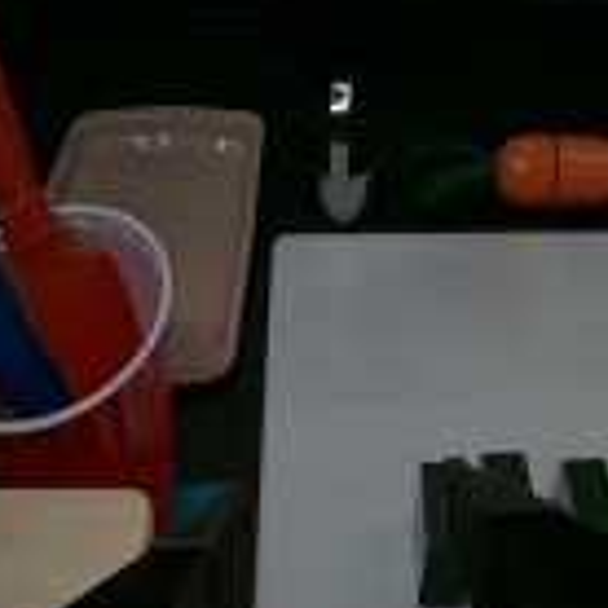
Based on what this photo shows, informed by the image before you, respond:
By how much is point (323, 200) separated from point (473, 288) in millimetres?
107

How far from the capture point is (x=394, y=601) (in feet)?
1.00

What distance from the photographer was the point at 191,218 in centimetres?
47.2

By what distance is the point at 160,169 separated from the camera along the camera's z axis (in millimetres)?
504

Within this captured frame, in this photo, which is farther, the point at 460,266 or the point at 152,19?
the point at 152,19

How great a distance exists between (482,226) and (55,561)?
0.33 metres

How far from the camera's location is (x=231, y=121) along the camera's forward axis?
1.715 ft

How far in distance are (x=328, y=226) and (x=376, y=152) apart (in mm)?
49

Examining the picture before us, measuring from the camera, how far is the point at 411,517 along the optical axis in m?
0.33

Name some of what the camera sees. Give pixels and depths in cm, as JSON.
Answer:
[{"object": "pink tray", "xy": [160, 178], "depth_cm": 49.9}, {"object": "red cup", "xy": [103, 451], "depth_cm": 25.5}]

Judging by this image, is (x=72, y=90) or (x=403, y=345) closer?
(x=403, y=345)

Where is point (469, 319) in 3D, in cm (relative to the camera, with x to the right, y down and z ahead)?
(9.8, 0.7, 40.9)

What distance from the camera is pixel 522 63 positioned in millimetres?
574

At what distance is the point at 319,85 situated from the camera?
0.56 meters

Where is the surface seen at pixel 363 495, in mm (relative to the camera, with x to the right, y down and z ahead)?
(30, 72, 340)

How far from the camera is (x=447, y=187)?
45.9 centimetres

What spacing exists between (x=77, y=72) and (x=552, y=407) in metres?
0.42
